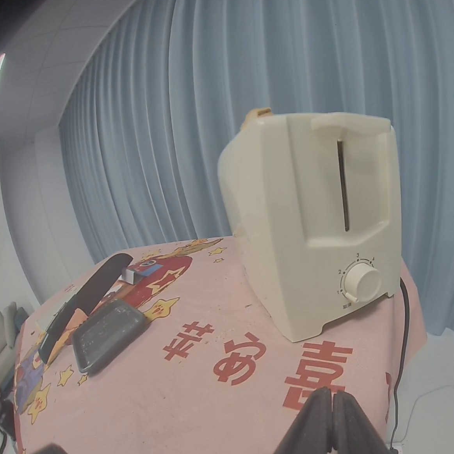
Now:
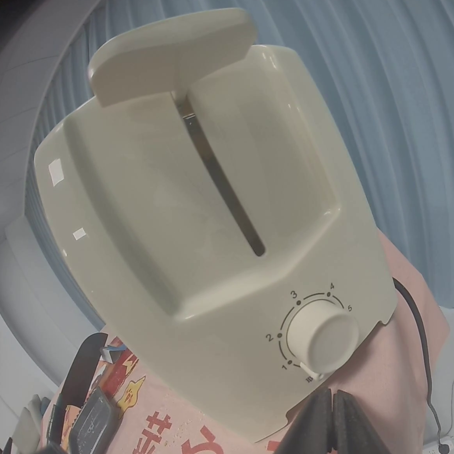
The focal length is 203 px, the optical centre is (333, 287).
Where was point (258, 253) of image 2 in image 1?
[346, 229]
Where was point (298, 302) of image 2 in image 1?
[357, 260]
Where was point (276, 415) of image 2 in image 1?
[320, 322]
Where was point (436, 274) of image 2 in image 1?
[428, 299]
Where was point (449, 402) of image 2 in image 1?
[408, 415]
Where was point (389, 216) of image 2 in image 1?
[403, 236]
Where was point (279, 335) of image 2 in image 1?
[344, 273]
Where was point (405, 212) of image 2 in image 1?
[418, 237]
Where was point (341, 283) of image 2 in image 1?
[377, 260]
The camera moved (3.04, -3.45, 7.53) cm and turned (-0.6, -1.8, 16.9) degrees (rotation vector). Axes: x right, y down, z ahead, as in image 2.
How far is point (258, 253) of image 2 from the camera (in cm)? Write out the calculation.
In image 1: (346, 229)
Lens distortion: small
Corrected for the turn = (346, 229) rotated by (0.6, 1.8, -16.9) degrees = (335, 224)
Shift in x = 335 - 258 = 77 px
Pixels from centre = 335 - 333 = 2 px
Depth = (focal length * move right - pixels from centre * move ahead) / shift = (203 * 3.04 - 2 * 7.53) / 77 = (617.12 - 15.06) / 77 = 602.06 / 77 = 7.8 cm
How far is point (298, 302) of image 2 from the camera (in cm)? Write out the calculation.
In image 1: (357, 260)
Lens distortion: small
Corrected for the turn = (357, 260) rotated by (0.6, 1.8, -16.9) degrees = (354, 251)
Shift in x = 354 - 298 = 56 px
Pixels from centre = 354 - 333 = 21 px
Depth = (focal length * move right - pixels from centre * move ahead) / shift = (203 * 3.04 - 21 * 7.53) / 56 = (617.12 - 158.13) / 56 = 458.99 / 56 = 8.2 cm
